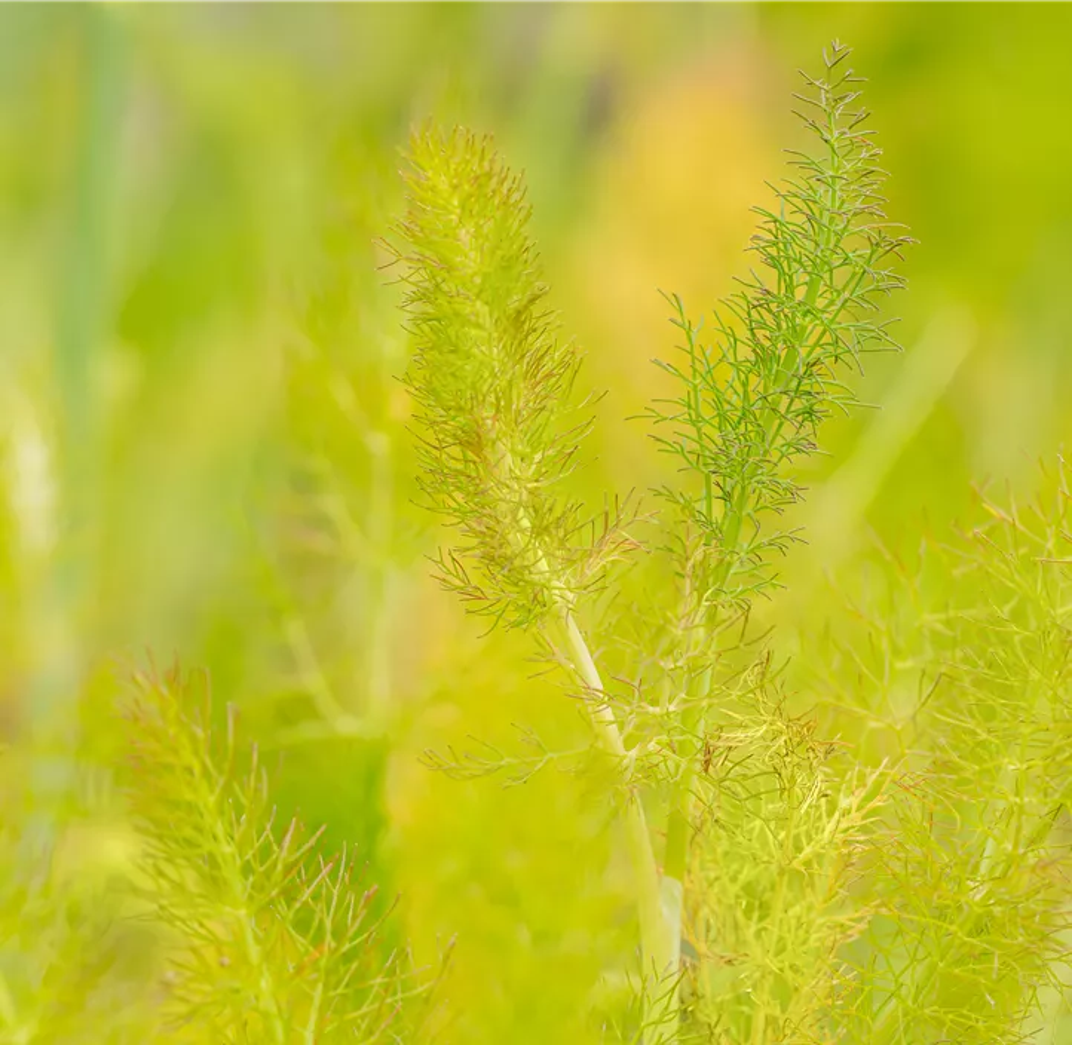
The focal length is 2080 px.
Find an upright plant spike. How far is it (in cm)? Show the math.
Pixel: (508, 441)
Endpoints: (426, 137), (657, 1035)
Size in pixels = √((657 − 426)² + (1035 − 137)²) = 927 px
True size ≈ 19.0 cm
Distance from the camera = focal length × true size / size in pixels = 2080 × 19.0 / 927 = 42.6 cm
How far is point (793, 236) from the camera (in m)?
0.427
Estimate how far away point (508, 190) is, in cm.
42.8
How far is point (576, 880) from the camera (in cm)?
56.1
